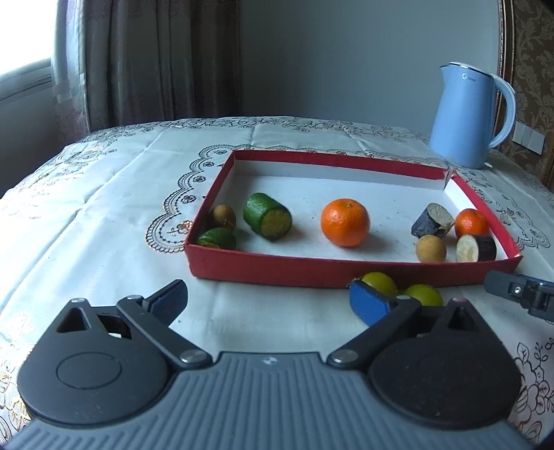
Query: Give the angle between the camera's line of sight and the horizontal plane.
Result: 37°
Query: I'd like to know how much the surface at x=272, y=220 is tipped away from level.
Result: 73°
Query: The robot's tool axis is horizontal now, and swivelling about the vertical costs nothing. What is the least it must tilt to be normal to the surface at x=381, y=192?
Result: 87°
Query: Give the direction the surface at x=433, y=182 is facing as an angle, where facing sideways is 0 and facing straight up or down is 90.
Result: 17°
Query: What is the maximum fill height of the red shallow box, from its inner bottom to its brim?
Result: 0.03 m
